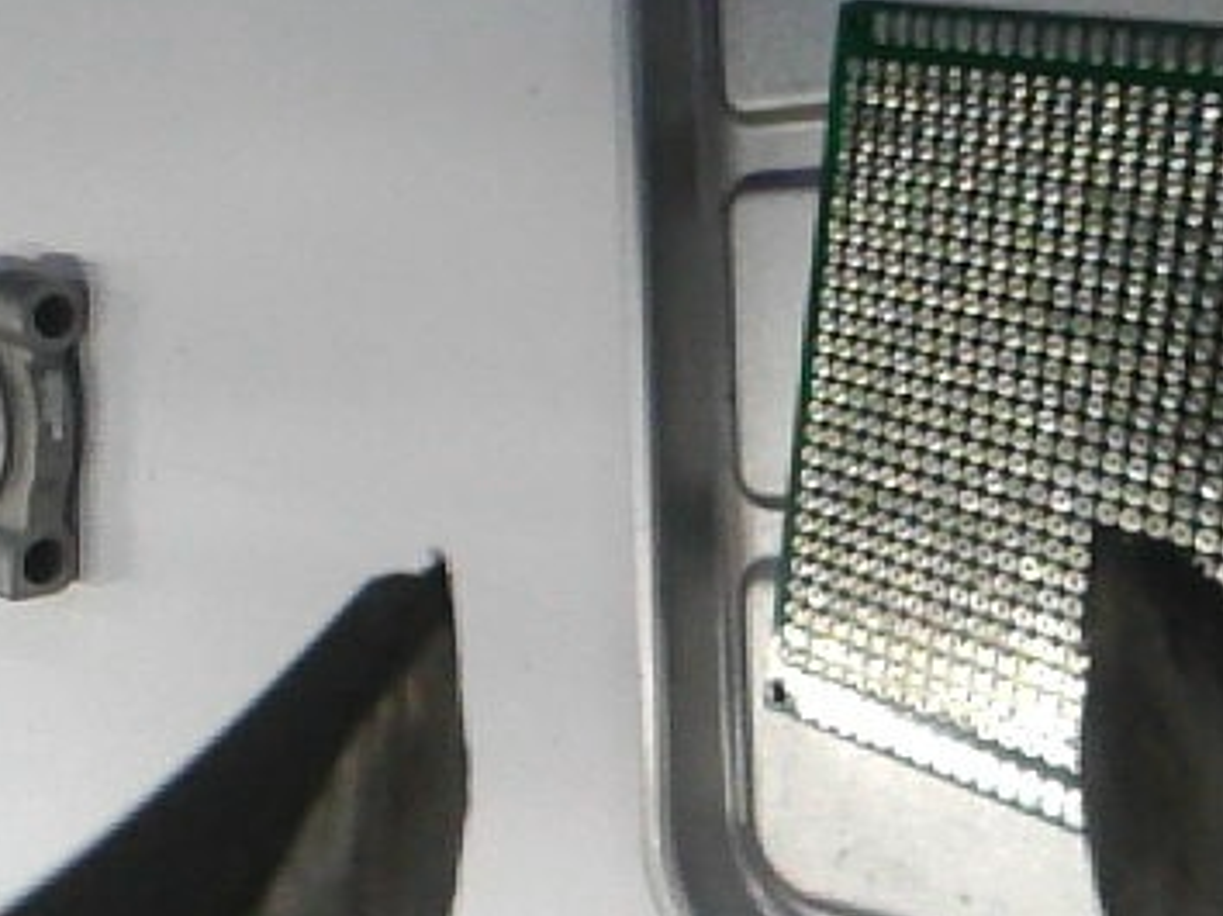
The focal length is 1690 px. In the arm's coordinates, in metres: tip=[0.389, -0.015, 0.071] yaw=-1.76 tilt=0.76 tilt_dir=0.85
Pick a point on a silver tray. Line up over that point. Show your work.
Silver tray: at (678, 468)
Spot straight below the gripper: (1183, 531)
Gap right in the picture ≈ -0.064 m
Gap up in the picture ≈ 0.002 m
Picture right, in the arm's axes = (cos(yaw), sin(yaw)) = (cos(-1.76), sin(-1.76)) = (-0.188, -0.982)
Picture up, in the arm's axes = (-sin(yaw), cos(yaw)) = (0.982, -0.188)
Move = gap right * picture right + gap up * picture up = -0.064 * (-0.188, -0.982) + 0.002 * (0.982, -0.188) = (0.014, 0.062) m
New position = tip + move = (0.389, -0.015) + (0.014, 0.062) = (0.403, 0.047) m
Distance to move = sqrt(0.014^2 + 0.062^2) = 0.064 m
Lined up before moving (within 0.02 m)? 0.064 >= 0.02, so no
